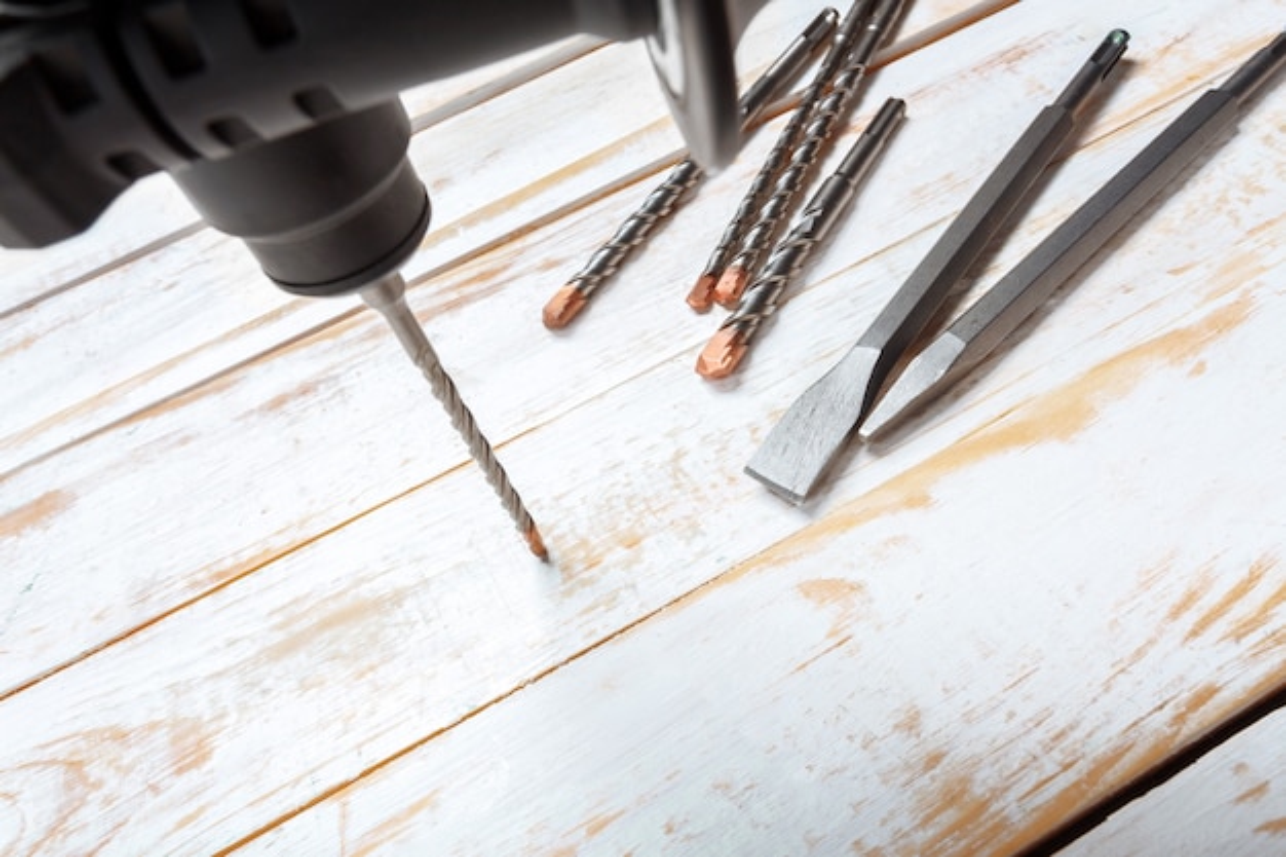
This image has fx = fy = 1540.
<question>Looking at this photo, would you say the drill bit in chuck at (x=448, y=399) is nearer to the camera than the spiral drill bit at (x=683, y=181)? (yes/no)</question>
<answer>yes</answer>
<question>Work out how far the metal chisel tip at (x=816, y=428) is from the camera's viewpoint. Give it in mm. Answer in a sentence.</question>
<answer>The metal chisel tip at (x=816, y=428) appears at a camera distance of 528 millimetres.</answer>
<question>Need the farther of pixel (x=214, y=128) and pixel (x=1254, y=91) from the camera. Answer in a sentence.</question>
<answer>Between pixel (x=214, y=128) and pixel (x=1254, y=91), the one lying at greater depth is pixel (x=1254, y=91).</answer>
